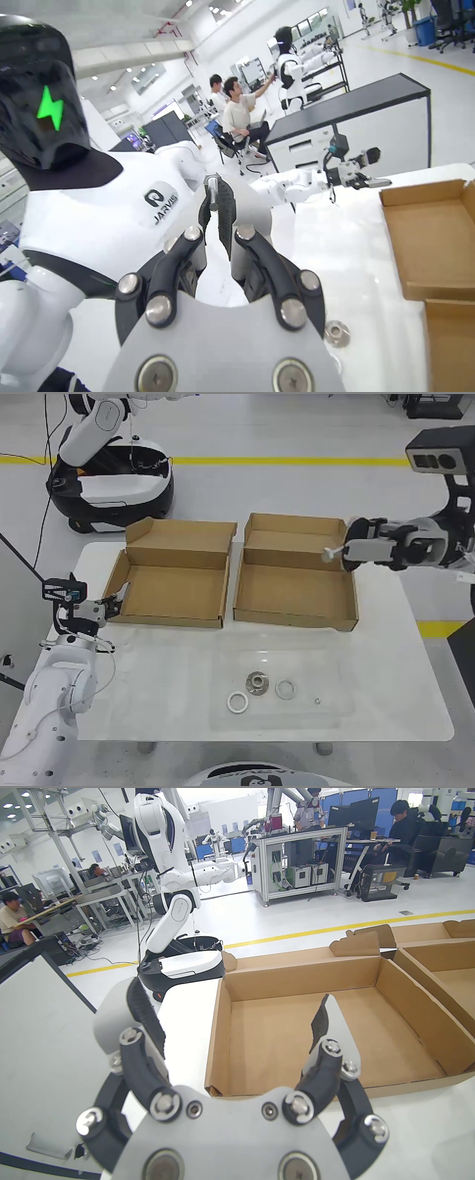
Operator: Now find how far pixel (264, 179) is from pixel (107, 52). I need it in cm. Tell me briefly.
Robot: 523 cm or so.
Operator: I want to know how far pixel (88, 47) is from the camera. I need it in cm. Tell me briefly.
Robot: Roughly 370 cm from the viewpoint.
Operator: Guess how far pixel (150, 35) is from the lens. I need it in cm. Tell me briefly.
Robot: About 463 cm.
